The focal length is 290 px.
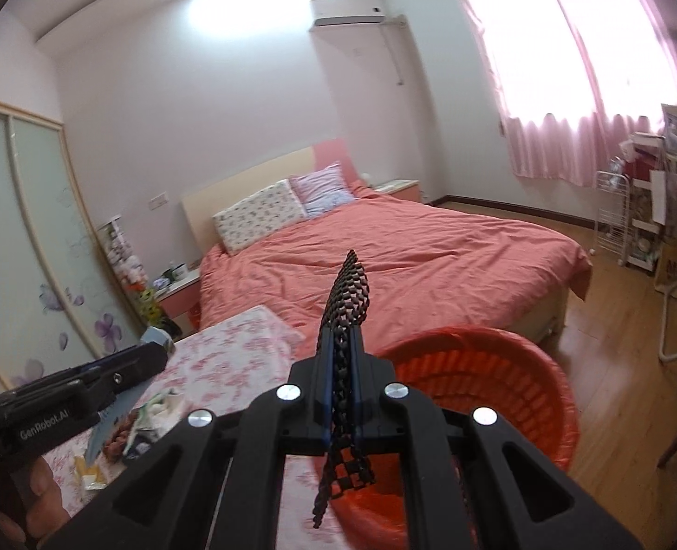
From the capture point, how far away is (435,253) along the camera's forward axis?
1088mm

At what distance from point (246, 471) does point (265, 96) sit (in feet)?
8.680

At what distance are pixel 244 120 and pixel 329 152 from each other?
0.812 m

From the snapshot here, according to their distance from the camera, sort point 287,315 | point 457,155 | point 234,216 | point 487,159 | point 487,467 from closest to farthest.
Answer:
1. point 487,467
2. point 287,315
3. point 234,216
4. point 487,159
5. point 457,155

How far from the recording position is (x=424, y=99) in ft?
8.562

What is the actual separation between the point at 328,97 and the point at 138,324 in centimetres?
274.0

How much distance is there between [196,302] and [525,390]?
7.044ft

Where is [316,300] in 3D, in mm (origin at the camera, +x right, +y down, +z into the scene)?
(-83, 96, 1068)

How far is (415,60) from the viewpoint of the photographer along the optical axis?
2382 millimetres

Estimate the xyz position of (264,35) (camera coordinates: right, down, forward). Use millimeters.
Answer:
(-689, -2184, 1855)

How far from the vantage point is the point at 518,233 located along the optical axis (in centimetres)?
97.7

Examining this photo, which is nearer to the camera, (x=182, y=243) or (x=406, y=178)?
(x=182, y=243)

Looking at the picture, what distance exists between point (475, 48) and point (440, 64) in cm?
49.2

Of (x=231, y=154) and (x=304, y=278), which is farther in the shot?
(x=231, y=154)

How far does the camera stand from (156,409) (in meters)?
0.294

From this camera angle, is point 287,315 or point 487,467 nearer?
point 487,467

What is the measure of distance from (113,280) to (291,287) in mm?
1900

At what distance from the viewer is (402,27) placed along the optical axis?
221.5 cm

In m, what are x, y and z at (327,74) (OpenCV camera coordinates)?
(-0.109, -1.876, 2.208)

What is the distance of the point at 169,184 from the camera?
199.3 cm

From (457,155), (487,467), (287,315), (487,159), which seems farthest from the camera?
(457,155)

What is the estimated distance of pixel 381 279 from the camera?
106.9cm

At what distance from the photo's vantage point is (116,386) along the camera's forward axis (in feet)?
0.328
